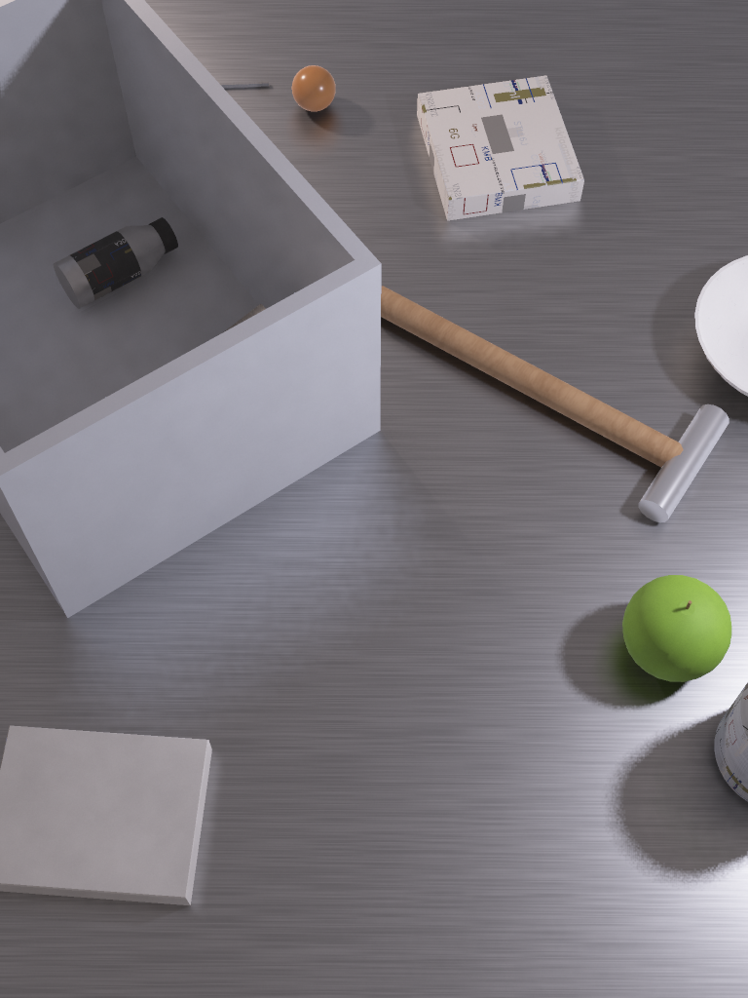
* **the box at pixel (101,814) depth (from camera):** 91.4 cm
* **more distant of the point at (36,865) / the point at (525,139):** the point at (525,139)
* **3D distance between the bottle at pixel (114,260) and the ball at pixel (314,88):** 27.4 cm
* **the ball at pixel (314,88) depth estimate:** 124.1 cm
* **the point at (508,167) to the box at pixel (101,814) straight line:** 68.2 cm
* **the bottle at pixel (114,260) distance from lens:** 113.1 cm
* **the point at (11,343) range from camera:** 113.7 cm
